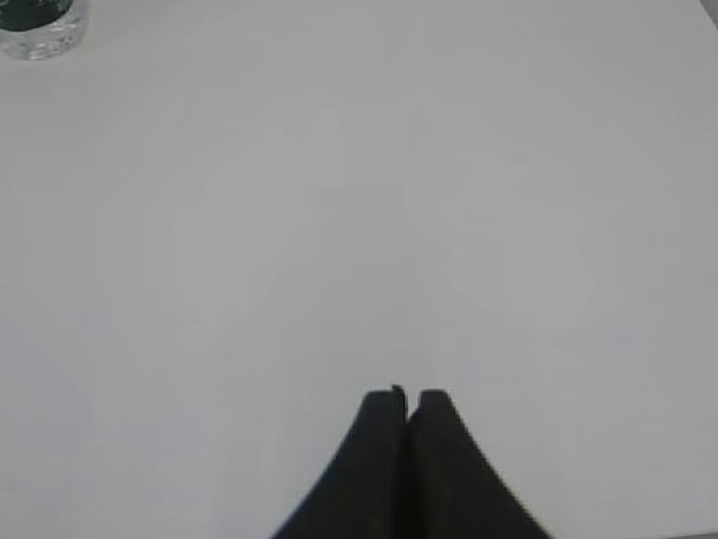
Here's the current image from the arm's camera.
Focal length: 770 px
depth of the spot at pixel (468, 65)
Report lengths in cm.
53.5
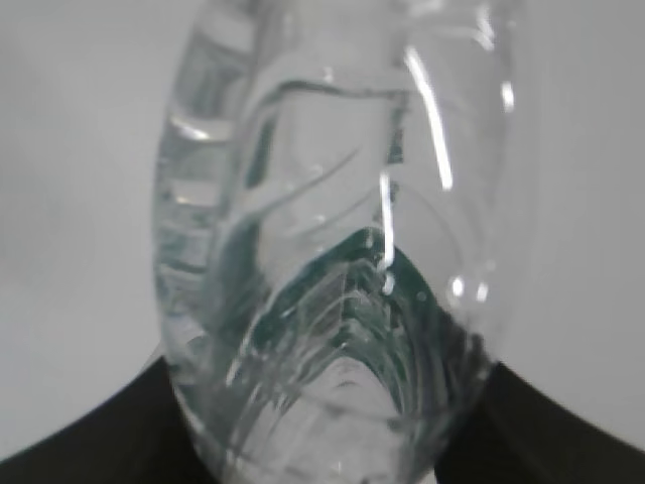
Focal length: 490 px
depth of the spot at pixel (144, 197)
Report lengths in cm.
40.7
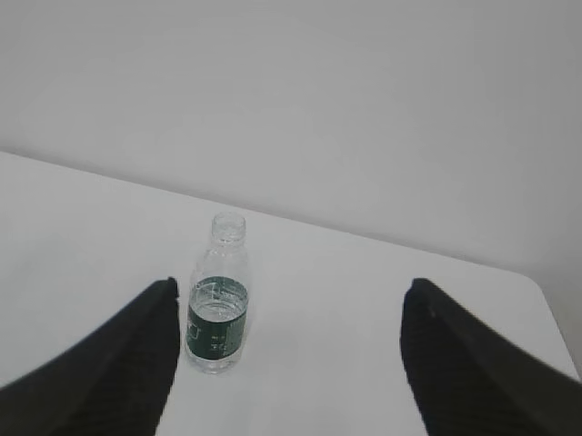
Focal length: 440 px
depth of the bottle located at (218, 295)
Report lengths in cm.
40.7
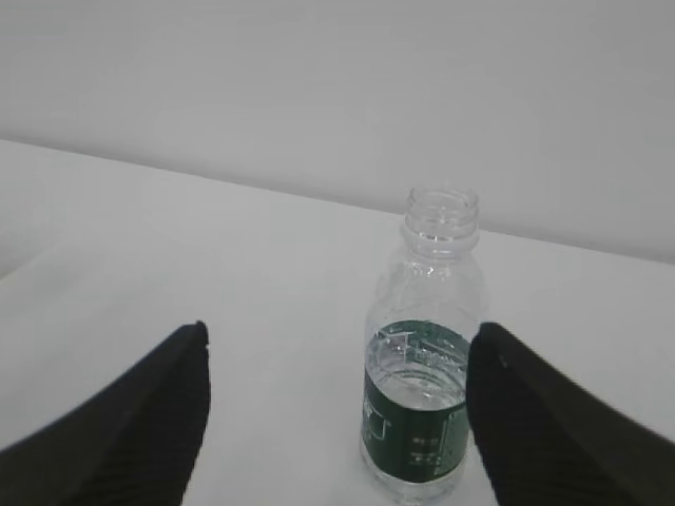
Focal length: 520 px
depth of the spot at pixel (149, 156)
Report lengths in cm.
68.1
